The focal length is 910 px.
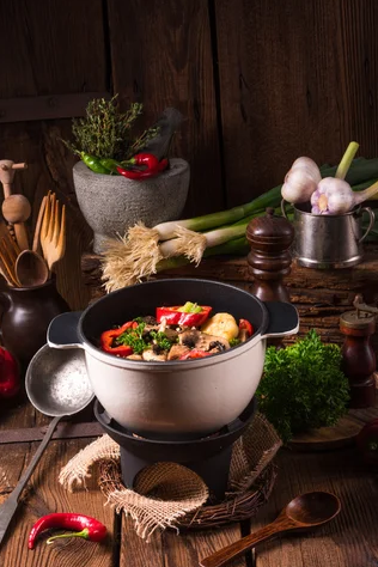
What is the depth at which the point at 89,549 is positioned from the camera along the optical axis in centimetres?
206

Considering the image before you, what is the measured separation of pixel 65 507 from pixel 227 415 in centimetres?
49

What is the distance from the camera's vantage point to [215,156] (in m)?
3.28

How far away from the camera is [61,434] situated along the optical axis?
2.53 metres

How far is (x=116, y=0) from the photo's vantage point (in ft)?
10.1

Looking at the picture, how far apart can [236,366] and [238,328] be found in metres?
0.25

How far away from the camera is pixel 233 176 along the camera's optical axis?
3.30 meters

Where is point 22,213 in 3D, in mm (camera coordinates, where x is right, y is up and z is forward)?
(-534, 224, 2908)

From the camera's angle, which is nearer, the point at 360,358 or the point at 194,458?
the point at 194,458

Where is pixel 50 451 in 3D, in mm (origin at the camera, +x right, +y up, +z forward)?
(-373, -453, 2473)

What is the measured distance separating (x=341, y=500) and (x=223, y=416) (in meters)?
0.41

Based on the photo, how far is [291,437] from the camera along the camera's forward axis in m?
2.37

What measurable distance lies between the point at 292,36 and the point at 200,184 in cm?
61

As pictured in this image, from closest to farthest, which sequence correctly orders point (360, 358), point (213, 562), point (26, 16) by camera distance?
point (213, 562) < point (360, 358) < point (26, 16)

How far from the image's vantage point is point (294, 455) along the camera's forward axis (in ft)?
7.90

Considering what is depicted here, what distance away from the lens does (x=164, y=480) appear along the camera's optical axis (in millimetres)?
2159

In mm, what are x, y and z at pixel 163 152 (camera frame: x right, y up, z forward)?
(-85, 433, 3008)

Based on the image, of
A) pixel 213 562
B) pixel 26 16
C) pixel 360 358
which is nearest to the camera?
pixel 213 562

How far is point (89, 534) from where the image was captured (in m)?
2.08

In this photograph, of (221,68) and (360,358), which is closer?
(360,358)

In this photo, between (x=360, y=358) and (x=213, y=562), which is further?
(x=360, y=358)

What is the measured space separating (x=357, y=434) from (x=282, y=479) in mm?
246

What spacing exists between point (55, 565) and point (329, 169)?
1.67 metres
